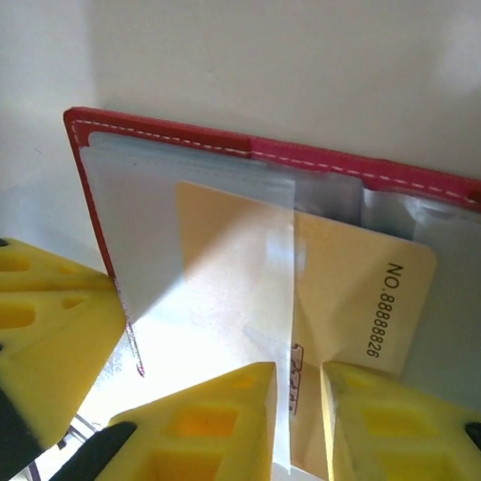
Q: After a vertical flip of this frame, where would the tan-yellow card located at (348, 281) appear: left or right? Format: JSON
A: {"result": "right"}
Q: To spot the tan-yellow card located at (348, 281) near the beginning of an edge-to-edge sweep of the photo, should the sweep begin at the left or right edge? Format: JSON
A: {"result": "right"}
